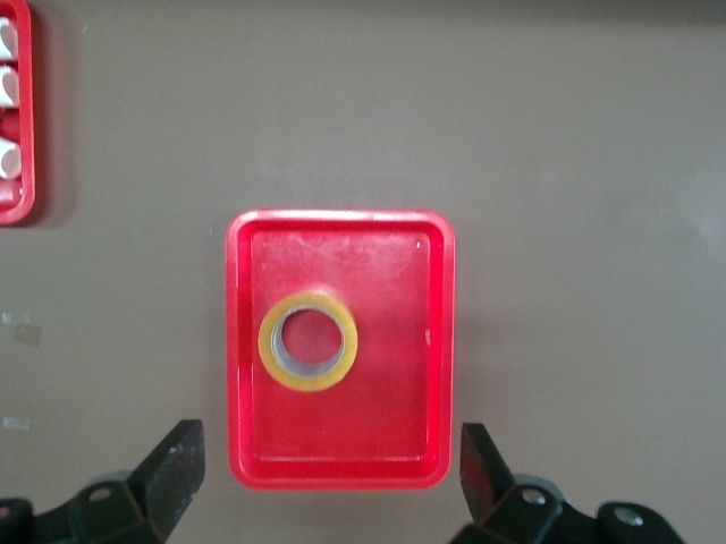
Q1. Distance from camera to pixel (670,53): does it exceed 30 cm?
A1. Yes

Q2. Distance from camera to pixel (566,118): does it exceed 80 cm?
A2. No

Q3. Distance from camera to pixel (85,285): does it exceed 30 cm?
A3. Yes

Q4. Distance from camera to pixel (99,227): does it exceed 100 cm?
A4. No

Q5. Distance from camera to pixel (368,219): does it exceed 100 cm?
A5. No

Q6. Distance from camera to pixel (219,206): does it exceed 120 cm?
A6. No

